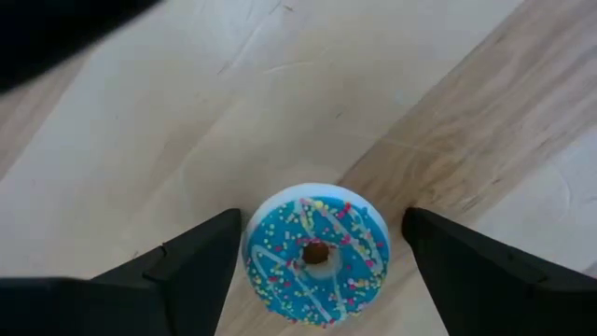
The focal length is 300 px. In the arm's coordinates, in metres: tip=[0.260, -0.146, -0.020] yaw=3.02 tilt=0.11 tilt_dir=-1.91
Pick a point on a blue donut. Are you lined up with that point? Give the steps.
Blue donut: at (315, 252)
Spot straight below the gripper: (328, 224)
Gap right in the picture ≈ -0.006 m
Gap up in the picture ≈ -0.001 m
Picture right, in the arm's axes = (cos(yaw), sin(yaw)) = (cos(3.02), sin(3.02)) = (-0.993, 0.121)
Picture up, in the arm's axes = (-sin(yaw), cos(yaw)) = (-0.121, -0.993)
Move = gap right × picture right + gap up × picture up = -0.006 × (-0.993, 0.121) + (-0.001) × (-0.121, -0.993) = (0.006, 0.000) m
Goal = tip + move = (0.260, -0.146) + (0.006, 0.000) = (0.266, -0.146) m
Distance to move = √(0.006² + 0.000²) = 0.006 m
Lined up (within 0.02 m)? 0.006 < 0.02, so yes
